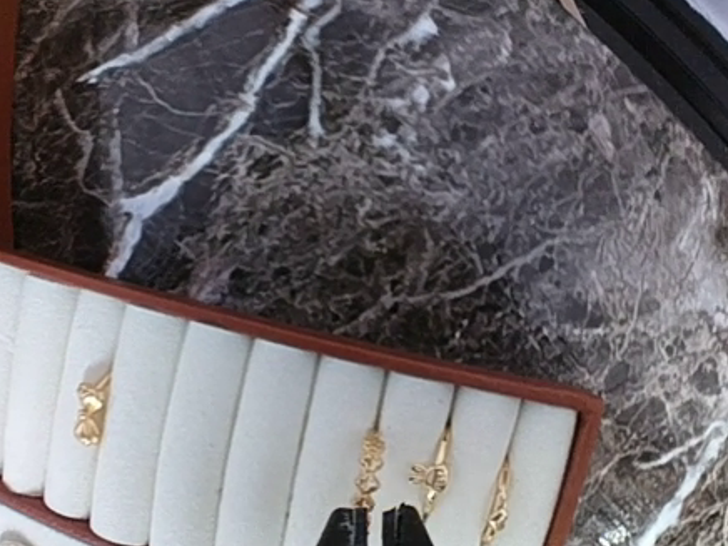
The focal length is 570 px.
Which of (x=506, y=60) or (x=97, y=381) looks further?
(x=506, y=60)

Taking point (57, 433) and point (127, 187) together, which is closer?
point (57, 433)

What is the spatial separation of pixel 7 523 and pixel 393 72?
154 mm

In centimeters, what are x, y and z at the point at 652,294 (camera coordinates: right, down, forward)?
(7.3, 0.6, 13.3)

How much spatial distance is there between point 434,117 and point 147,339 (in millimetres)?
88

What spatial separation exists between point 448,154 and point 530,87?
2.9 cm

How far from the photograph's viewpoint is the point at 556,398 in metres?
0.110

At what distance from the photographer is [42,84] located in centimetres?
15.2

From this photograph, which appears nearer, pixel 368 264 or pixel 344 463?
pixel 344 463

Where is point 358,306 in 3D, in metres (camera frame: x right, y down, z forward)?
(-0.001, 0.008, 0.139)

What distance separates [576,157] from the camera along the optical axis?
13.7cm

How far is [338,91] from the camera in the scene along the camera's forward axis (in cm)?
14.4

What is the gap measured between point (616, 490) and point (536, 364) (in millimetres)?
40

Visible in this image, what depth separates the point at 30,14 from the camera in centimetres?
15.5

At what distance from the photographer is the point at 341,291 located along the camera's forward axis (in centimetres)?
13.9

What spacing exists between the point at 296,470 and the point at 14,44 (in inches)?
6.16

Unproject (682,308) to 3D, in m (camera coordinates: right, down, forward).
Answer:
(0.082, 0.010, 0.132)

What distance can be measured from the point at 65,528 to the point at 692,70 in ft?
0.721

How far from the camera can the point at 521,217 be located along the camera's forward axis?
5.41 inches

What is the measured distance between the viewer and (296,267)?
14.1 cm

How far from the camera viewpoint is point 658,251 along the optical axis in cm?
13.4
